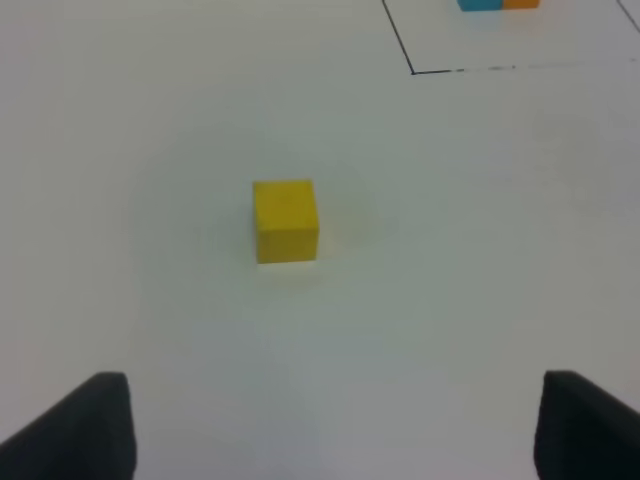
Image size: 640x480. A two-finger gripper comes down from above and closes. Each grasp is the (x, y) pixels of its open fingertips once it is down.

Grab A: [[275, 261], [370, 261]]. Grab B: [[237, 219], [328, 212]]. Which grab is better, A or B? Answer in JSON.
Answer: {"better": "B", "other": "finger_hits_object"}

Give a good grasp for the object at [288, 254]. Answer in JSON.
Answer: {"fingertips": [[239, 232], [331, 227]]}

